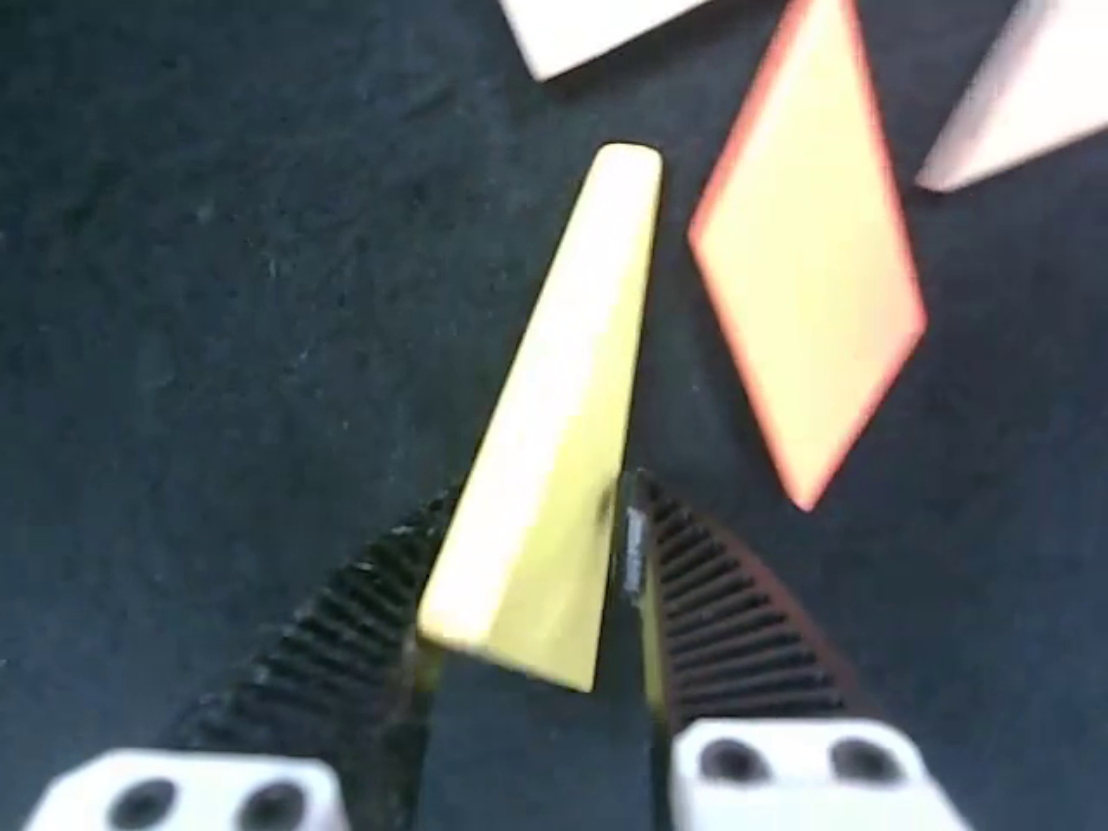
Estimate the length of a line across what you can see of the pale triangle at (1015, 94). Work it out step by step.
Actual size ≈ 1.8 cm
Edges: (978, 73), (1084, 135)
Size in the image = √((1084 − 978)² + (135 − 73)²) = 123 px
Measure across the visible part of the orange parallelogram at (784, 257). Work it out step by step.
Actual size ≈ 3.1 cm
Edges: (704, 276), (904, 231)
Size in the image = √((904 − 704)² + (276 − 231)²) = 205 px
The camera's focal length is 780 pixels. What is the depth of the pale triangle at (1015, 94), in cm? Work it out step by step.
Distance from the camera = focal length × actual size ÷ size in the image = 780 × 1.8 ÷ 123 = 11.4 cm
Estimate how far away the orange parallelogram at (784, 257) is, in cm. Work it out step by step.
Distance from the camera = focal length × actual size ÷ size in the image = 780 × 3.1 ÷ 205 = 11.8 cm
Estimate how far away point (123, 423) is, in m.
0.120
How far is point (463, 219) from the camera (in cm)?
11.0
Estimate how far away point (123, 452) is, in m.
0.122
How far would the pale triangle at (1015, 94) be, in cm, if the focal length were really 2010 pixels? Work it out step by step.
Distance from the camera = focal length × actual size ÷ size in the image = 2010 × 1.8 ÷ 123 = 29.4 cm
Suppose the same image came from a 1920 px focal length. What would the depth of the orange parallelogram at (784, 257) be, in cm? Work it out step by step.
Distance from the camera = focal length × actual size ÷ size in the image = 1920 × 3.1 ÷ 205 = 29.0 cm
